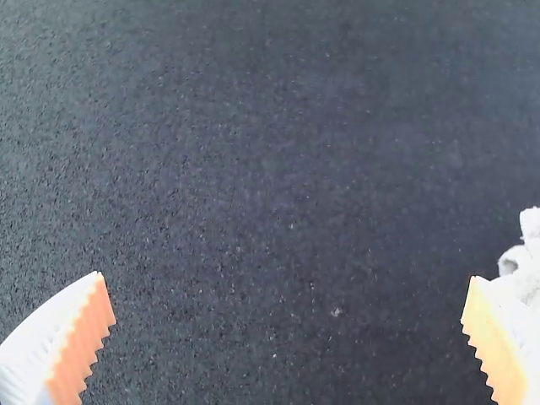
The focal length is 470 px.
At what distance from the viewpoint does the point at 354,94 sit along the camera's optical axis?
270 millimetres

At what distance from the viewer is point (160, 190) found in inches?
9.17

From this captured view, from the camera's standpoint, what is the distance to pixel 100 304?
11.6cm

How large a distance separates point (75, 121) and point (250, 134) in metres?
0.107

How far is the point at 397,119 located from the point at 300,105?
58mm

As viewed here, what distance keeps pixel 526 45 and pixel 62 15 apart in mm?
372

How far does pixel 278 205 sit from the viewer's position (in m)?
0.235

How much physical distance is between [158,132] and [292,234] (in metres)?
0.094

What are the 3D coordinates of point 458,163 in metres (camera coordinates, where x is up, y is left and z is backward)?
(0.028, -0.098, -0.257)

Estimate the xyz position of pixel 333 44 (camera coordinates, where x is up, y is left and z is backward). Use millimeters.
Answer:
(109, -28, -287)

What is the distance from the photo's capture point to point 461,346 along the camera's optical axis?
0.213m

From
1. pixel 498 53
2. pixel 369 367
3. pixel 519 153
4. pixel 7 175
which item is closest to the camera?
pixel 369 367

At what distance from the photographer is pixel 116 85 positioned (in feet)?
0.849

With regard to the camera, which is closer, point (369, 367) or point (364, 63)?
point (369, 367)

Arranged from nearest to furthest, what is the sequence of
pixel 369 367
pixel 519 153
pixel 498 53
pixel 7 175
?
pixel 369 367 → pixel 7 175 → pixel 519 153 → pixel 498 53

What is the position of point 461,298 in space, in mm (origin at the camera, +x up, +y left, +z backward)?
(-45, -88, -223)

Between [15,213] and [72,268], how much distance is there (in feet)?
0.175

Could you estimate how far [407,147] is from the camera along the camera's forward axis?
0.846 ft

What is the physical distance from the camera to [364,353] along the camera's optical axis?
20.8 centimetres

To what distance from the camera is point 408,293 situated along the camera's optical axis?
0.222 meters

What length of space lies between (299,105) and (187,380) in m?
0.162

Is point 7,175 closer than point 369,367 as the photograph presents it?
No

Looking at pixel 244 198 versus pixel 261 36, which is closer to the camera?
pixel 244 198
